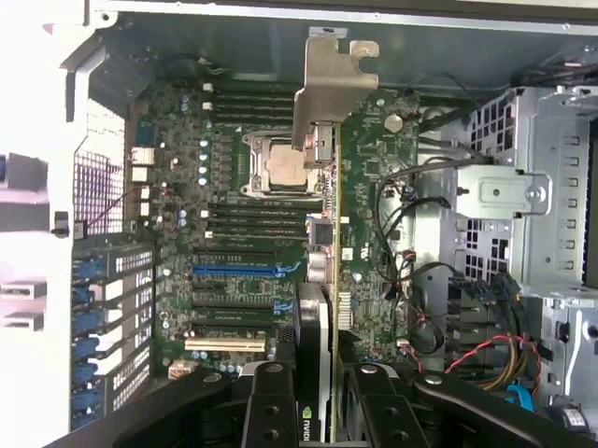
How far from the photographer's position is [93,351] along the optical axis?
0.290 metres

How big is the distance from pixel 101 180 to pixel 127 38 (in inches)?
4.67

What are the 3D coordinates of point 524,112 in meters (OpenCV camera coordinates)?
(0.205, -0.105, 0.329)

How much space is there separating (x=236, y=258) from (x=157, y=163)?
0.131 meters

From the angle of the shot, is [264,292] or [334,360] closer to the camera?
[334,360]

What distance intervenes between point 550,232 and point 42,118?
0.541 meters

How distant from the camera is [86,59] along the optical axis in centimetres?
26.4

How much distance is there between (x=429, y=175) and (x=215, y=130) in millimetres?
242

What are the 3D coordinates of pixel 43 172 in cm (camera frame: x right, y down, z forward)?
(-28.8, -6.3, 41.1)

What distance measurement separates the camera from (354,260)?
40.7 centimetres

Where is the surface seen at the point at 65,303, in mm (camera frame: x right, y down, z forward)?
(-161, 52, 252)

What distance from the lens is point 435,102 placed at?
41.7 cm

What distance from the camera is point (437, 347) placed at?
396 millimetres

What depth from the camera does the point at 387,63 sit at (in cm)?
34.8

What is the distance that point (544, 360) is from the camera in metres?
0.325

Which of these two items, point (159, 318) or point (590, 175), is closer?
point (590, 175)

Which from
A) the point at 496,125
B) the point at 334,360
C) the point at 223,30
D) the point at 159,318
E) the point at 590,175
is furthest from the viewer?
the point at 159,318

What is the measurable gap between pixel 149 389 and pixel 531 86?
0.487 metres

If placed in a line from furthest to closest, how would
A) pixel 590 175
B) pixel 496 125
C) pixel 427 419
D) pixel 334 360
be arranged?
pixel 496 125 > pixel 590 175 > pixel 334 360 > pixel 427 419

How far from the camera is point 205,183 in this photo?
15.44 inches

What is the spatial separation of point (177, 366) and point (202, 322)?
0.051 m

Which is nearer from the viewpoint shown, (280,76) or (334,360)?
(334,360)

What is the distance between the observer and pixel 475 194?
0.328 m
